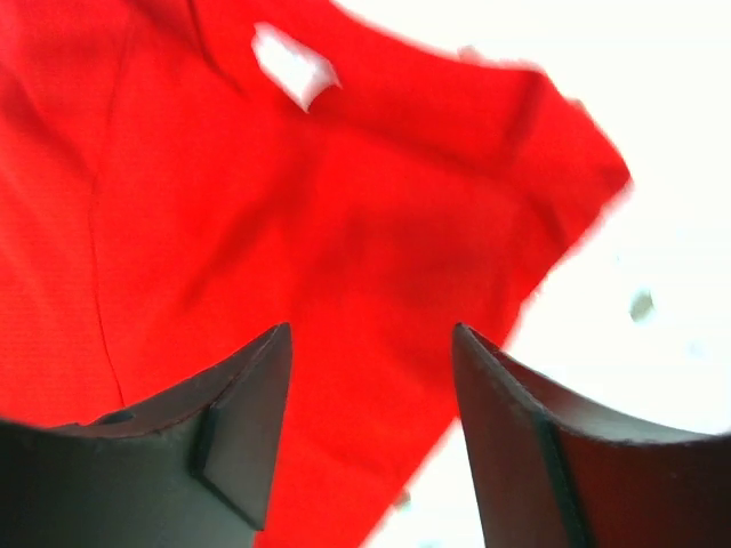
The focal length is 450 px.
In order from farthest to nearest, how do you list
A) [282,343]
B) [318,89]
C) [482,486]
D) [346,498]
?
[346,498], [318,89], [282,343], [482,486]

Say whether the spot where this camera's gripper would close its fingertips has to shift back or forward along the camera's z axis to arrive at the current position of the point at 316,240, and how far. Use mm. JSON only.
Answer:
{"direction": "forward", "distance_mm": 59}

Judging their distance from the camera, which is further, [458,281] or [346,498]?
[346,498]

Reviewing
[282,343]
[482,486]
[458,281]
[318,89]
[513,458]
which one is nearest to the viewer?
[513,458]

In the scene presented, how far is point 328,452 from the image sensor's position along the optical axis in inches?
9.48

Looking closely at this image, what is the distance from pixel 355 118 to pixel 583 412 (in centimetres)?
15.2

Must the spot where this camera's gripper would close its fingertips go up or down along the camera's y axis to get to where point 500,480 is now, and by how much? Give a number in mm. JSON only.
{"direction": "down", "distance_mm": 23}

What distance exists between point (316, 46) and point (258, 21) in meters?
0.03

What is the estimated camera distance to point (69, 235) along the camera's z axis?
22.0cm

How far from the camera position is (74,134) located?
20.4 centimetres

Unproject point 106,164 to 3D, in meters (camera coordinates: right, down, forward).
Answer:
(-0.124, -0.054, 0.207)

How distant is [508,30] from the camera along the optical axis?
0.18m

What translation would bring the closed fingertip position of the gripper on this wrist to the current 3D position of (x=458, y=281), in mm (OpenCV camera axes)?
(40, -18, 59)

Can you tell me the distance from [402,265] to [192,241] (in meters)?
0.10

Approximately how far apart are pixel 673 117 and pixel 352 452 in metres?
0.22

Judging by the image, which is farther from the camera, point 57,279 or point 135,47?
point 57,279

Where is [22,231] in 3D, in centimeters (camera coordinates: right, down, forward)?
(-17.5, -2.5, 22.0)

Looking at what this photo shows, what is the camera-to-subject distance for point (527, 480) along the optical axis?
0.251ft

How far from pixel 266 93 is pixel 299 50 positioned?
0.074ft

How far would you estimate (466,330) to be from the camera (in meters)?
0.14

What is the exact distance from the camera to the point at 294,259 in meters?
0.21

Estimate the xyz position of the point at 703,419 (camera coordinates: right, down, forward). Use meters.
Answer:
(0.164, 0.069, 0.222)

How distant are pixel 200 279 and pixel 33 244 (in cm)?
8.9

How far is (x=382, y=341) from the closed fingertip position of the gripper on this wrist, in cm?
7.3

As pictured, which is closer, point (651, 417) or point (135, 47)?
point (135, 47)

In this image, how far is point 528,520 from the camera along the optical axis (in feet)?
0.25

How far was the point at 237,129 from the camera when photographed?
19.6 centimetres
